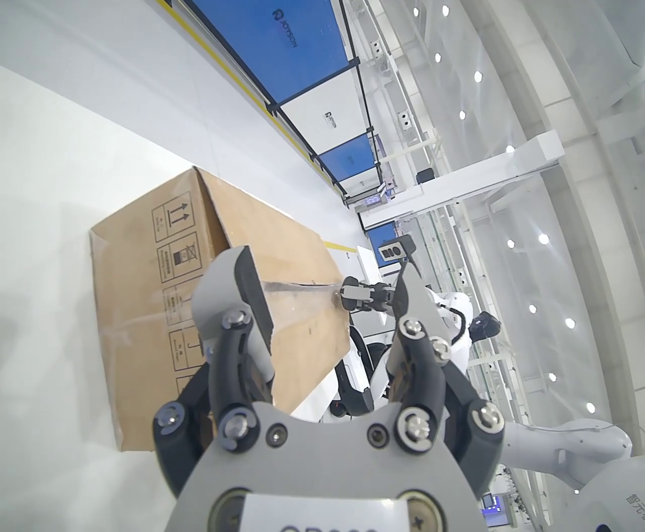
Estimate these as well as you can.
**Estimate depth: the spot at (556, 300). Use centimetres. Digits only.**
513.0

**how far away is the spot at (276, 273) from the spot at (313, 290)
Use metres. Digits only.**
0.094

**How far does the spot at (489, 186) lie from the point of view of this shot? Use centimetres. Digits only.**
524.6

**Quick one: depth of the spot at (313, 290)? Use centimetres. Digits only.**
35.3

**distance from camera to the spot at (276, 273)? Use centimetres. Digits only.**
27.0

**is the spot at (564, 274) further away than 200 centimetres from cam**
Yes

